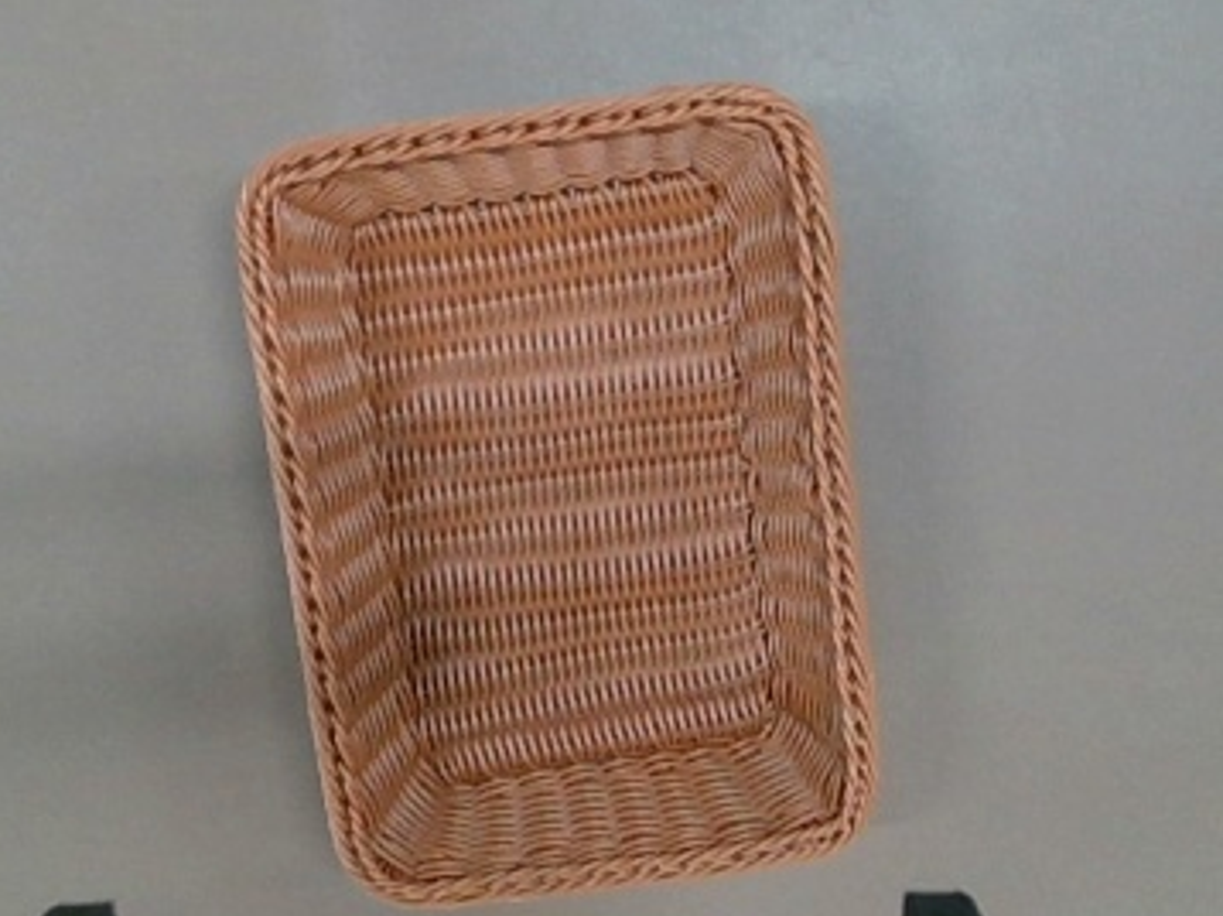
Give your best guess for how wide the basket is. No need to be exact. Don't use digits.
Nine inches.
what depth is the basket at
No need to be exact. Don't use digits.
Twenty-four inches.
